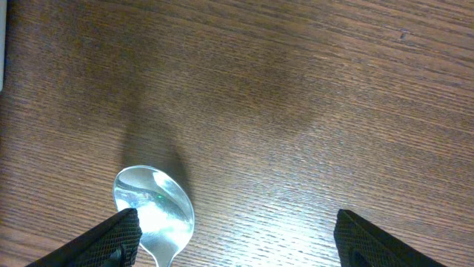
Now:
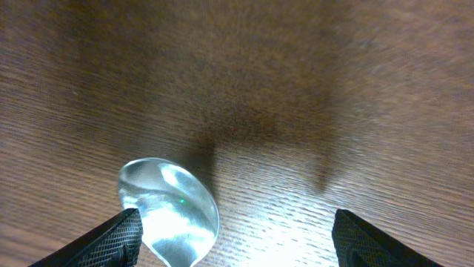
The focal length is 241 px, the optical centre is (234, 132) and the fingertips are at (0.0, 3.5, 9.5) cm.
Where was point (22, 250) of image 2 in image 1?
[28, 251]
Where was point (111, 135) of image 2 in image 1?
[108, 151]
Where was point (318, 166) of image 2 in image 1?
[271, 170]
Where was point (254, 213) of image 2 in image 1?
[223, 210]
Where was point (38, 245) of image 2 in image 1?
[42, 247]
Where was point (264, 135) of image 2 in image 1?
[227, 147]
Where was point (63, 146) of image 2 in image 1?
[68, 161]
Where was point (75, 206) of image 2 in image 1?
[77, 211]
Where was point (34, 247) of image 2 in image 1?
[39, 248]
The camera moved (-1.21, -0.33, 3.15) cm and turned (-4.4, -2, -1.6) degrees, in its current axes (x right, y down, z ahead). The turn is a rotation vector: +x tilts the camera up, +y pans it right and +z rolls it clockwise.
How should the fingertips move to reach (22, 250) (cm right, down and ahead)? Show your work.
Match in image 1: (28, 251)
Lens distortion: small
With the camera's turn undone = (28, 251) rotated by (4.4, 2, 1.6) degrees = (46, 221)
Parallax in y = 221 - 250 = -29 px
Pixels from centre = 221 - 132 = 89 px
Depth = (focal length · move down - pixels from centre · move ahead) / parallax = (241 · (-0.33) - 89 · 3.15) / (-29) = (-79.53 - 280.35) / (-29) = -359.88 / (-29) = 12.4 cm
Right of the camera = (x - centre x) · depth / focal length = (22 - 234) · 12.4 / 241 = -10.9 cm
Down from the camera = (y - centre y) · depth / focal length = (250 - 132) · 12.4 / 241 = 6.1 cm
Offset = (right, down, depth) - fingertips = (-10.9, 6.1, 12.4) - (0.0, 3.5, 9.5) = (-10.9, 2.6, 2.9) cm
Is that point where the fingertips would close? no
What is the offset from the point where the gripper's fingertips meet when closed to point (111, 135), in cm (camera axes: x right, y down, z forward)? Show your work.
Match in image 1: (108, 151)
Lens distortion: small
With the camera's turn undone = (108, 151) rotated by (4.4, 2, 1.6) degrees = (119, 129)
Parallax in x = 119 - 111 = 8 px, too small to triangulate
Estimated depth ≈ 11.1 cm
Right of the camera = (x - centre x) · depth / focal length = (111 - 234) · 11.1 / 241 = -5.7 cm
Down from the camera = (y - centre y) · depth / focal length = (135 - 132) · 11.1 / 241 = 0.1 cm
Offset = (right, down, depth) - fingertips = (-5.7, 0.1, 11.1) - (0.0, 3.5, 9.5) = (-5.7, -3.4, 1.6) cm
Is that point where the fingertips would close? no
